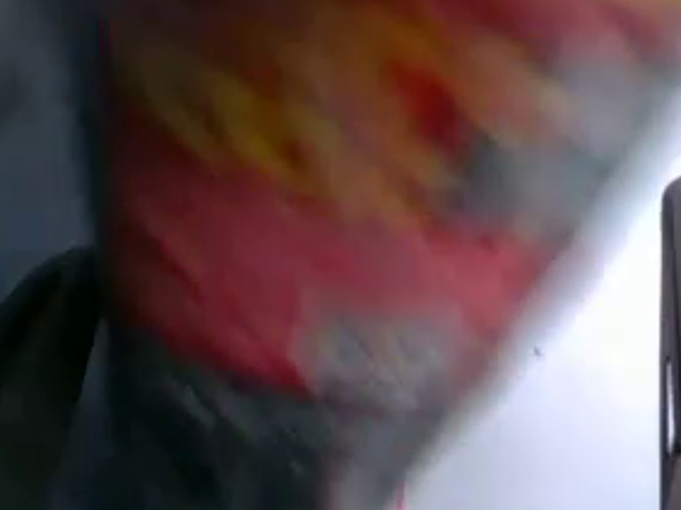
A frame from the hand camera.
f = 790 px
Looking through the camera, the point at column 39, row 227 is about 0.26 meters away.
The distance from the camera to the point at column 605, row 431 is 1.32 meters.
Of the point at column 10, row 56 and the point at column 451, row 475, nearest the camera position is the point at column 10, row 56.
